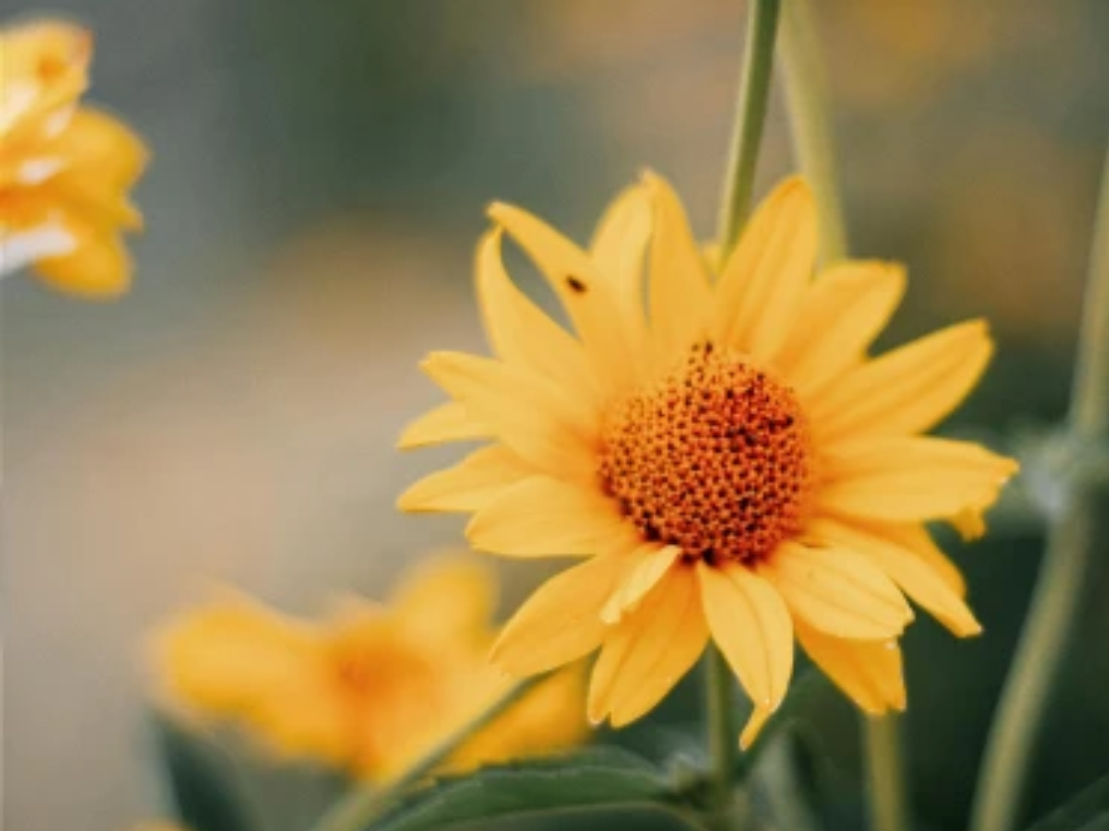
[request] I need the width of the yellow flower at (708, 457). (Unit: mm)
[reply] 60 millimetres
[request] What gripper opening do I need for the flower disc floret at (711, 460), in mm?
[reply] 21 millimetres
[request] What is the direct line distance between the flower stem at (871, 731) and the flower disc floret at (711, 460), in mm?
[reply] 43 millimetres
